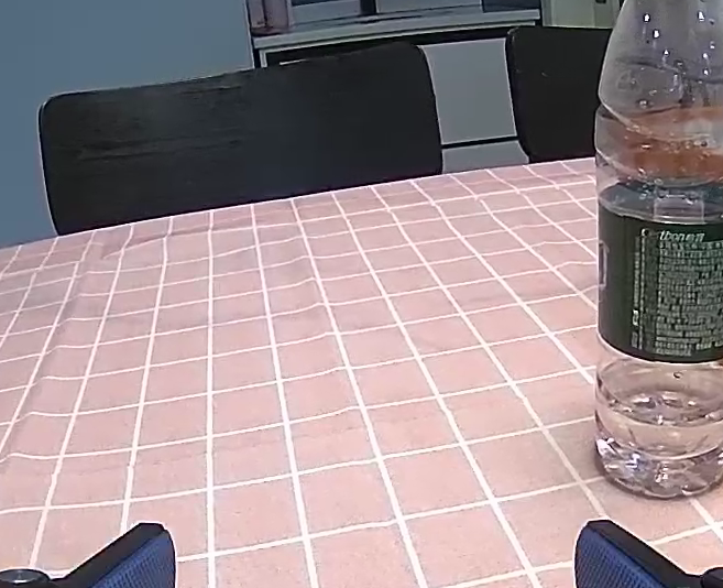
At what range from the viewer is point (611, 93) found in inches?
10.68

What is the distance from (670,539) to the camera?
29.0 centimetres

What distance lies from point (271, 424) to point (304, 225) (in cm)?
32.1

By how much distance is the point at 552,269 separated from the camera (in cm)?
55.7

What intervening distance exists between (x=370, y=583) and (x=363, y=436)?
0.105 metres

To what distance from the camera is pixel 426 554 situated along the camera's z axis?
0.303m

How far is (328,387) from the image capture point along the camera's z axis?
438mm

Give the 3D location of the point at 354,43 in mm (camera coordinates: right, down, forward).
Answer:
(-19, -662, 2119)

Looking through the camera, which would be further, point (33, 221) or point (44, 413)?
point (33, 221)

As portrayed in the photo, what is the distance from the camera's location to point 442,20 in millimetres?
2186

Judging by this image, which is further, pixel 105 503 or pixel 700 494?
pixel 105 503

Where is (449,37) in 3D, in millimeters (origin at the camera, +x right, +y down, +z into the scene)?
(240, -708, 2203)

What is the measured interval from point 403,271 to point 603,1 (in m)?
1.768

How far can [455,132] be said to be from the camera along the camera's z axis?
227.7 centimetres

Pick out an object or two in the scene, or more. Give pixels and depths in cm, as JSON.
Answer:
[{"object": "bench", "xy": [245, 138], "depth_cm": 82.8}]

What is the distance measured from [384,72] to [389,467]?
582mm

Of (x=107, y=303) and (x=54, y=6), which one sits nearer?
(x=107, y=303)

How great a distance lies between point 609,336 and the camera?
30.6 cm
